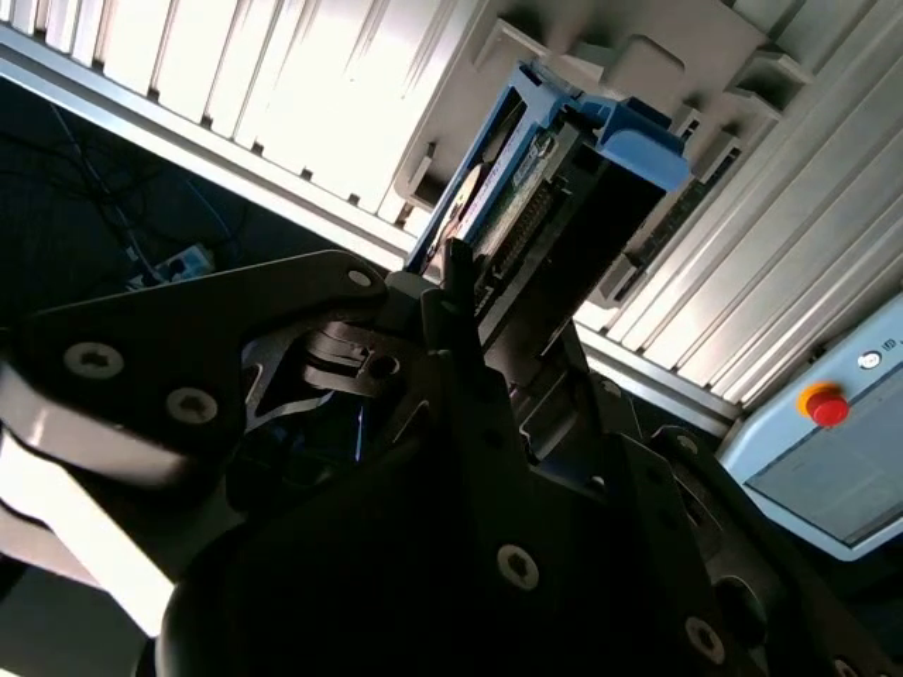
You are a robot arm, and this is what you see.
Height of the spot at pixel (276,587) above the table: 0.388 meters.
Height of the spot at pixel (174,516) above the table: 0.379 meters.
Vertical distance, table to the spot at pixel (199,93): 0.000 meters.
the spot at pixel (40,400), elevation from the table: 0.376 meters.
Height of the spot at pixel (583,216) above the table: 0.312 meters.
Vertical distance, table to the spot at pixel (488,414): 0.354 meters.
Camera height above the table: 0.426 meters.
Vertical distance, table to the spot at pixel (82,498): 0.380 meters.
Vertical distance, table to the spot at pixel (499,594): 0.386 meters.
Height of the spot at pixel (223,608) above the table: 0.392 meters.
